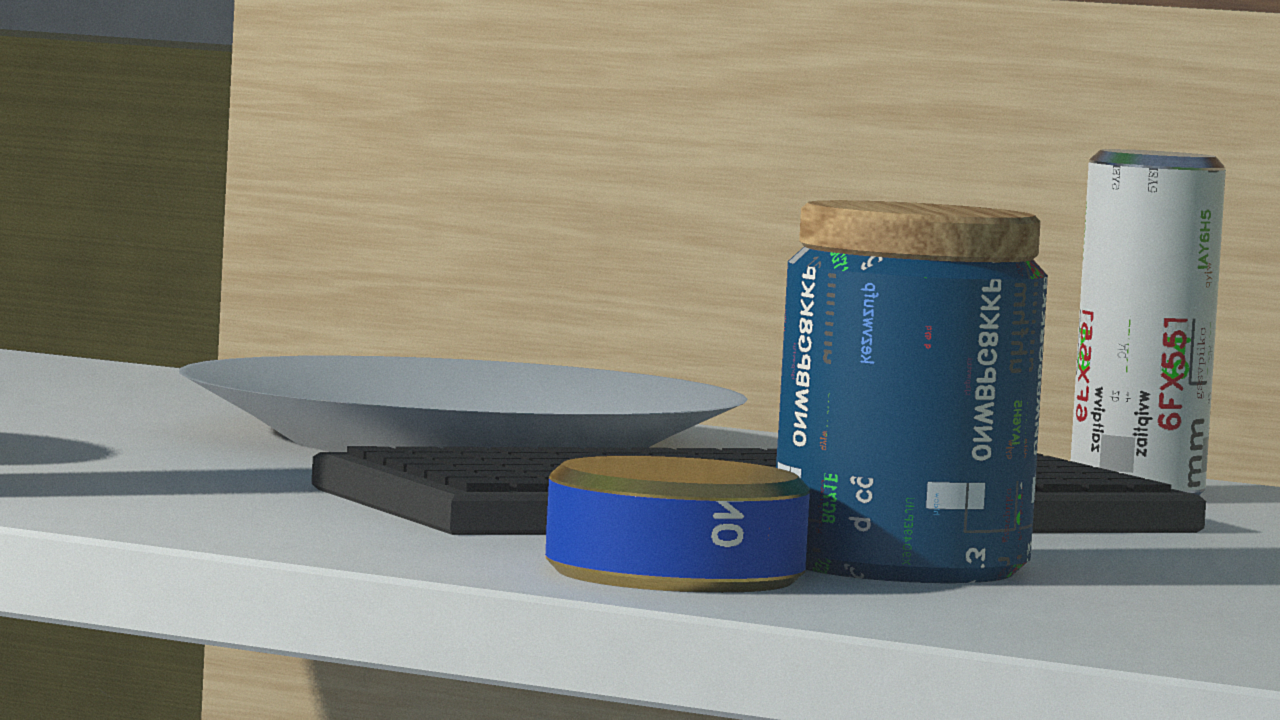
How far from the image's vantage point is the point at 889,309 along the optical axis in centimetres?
164.3

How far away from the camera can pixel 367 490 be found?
1782 mm

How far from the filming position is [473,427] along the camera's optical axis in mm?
1911

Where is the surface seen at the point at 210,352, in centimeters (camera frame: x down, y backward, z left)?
(-0.6, -412.6, 35.3)

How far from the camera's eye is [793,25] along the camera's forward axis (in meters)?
2.352

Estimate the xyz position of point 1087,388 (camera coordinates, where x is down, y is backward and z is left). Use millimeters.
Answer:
(11, -1944, -173)

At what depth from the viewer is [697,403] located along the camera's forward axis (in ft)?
6.701

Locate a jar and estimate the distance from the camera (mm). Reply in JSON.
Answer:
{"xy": [914, 388], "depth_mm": 1644}

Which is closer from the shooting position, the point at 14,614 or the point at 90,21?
the point at 14,614

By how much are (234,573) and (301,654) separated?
0.036 meters

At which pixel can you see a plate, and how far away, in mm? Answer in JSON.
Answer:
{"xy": [458, 393], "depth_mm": 2098}

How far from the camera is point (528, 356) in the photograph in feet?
7.979

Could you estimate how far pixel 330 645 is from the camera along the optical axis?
1.610 metres

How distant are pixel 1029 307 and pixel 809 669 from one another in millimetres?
192

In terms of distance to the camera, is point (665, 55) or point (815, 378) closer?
point (815, 378)

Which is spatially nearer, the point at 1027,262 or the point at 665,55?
the point at 1027,262

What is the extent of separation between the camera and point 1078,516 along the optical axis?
1819 millimetres

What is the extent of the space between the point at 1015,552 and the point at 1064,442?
0.630 meters

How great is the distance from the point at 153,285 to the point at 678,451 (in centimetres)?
232.1
